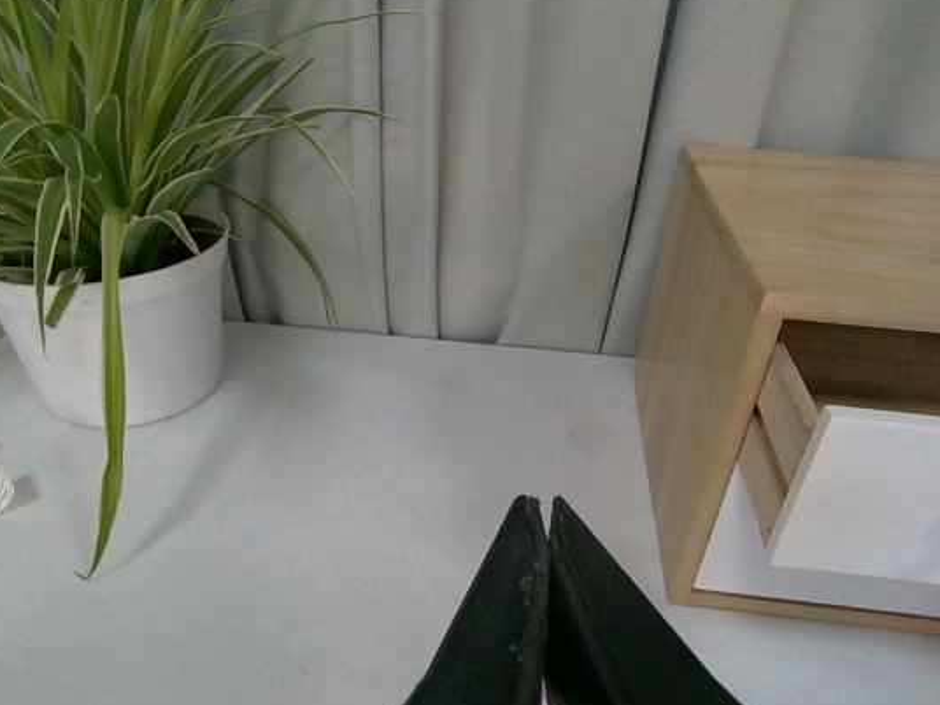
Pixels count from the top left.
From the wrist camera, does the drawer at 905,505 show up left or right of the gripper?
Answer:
right
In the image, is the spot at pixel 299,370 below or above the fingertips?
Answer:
above
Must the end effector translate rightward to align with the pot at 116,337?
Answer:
no
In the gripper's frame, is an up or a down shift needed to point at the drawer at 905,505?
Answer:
down
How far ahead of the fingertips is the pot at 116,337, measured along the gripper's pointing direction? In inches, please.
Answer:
11.0in
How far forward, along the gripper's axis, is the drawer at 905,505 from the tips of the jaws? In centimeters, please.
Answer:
12.8cm
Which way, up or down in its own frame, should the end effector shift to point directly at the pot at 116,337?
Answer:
down
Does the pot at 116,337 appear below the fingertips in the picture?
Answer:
no
